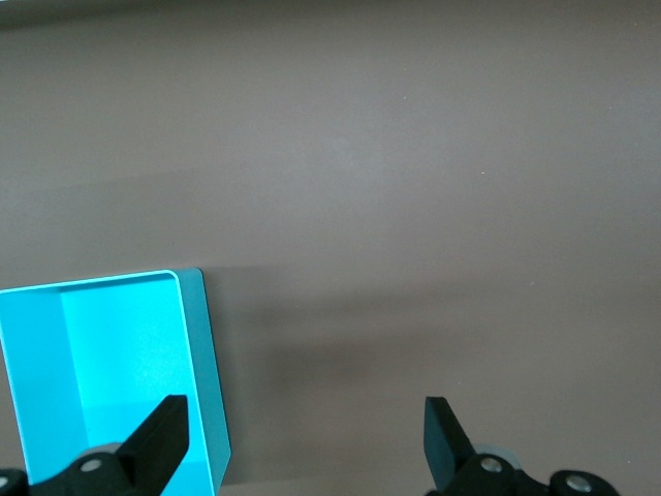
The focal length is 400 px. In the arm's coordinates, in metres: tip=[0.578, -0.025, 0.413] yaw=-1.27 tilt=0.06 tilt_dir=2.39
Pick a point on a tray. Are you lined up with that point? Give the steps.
Tray: at (202, 351)
Where the gripper would land: (341, 261)
Error right in the picture ~ -0.190 m
Error up in the picture ~ -0.115 m
Picture right, in the arm's axes = (cos(yaw), sin(yaw)) = (cos(-1.27), sin(-1.27)) = (0.296, -0.955)
Picture up, in the arm's axes = (-sin(yaw), cos(yaw)) = (0.955, 0.296)
Move = error right * picture right + error up * picture up = -0.190 * (0.296, -0.955) + (-0.115) * (0.955, 0.296) = (-0.166, 0.147) m
New position = tip + move = (0.578, -0.025) + (-0.166, 0.147) = (0.412, 0.122) m
Length of the move = sqrt((-0.166)**2 + 0.147**2) = 0.222 m
Lined up (within 0.02 m)? 0.222 >= 0.02, so no
